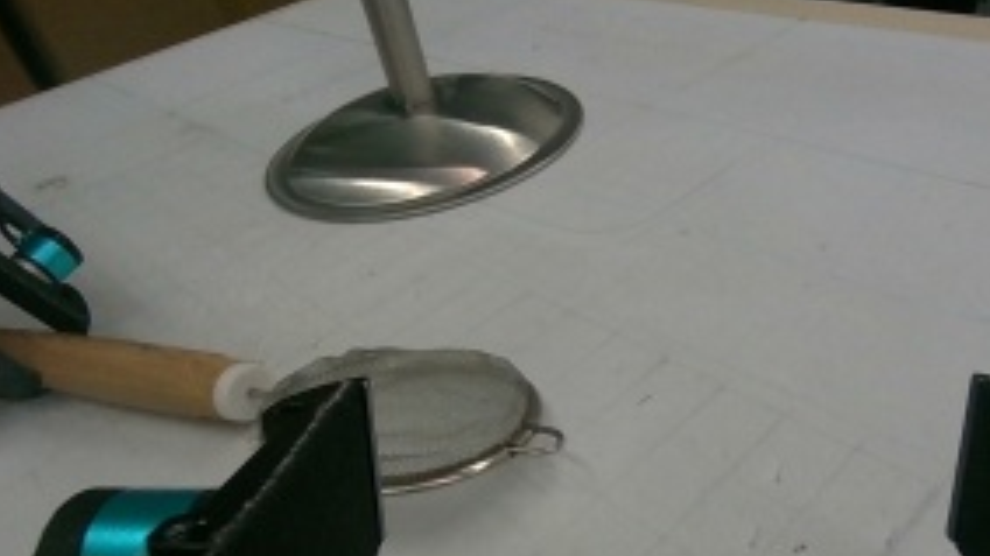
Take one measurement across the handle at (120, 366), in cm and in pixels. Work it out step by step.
Actual size ≈ 2.0 cm
Endpoints: (115, 405), (125, 339)
Size in pixels = √((125 − 115)² + (405 − 339)²) = 67 px
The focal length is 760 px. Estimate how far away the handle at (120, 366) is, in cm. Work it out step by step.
Depth = focal length × actual size ÷ size in pixels = 760 × 2.0 ÷ 67 = 22.7 cm
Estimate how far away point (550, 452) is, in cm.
19.5
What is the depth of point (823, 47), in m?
0.374
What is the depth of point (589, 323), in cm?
23.4
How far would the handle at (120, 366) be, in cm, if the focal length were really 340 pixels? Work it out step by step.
Depth = focal length × actual size ÷ size in pixels = 340 × 2.0 ÷ 67 = 10.1 cm
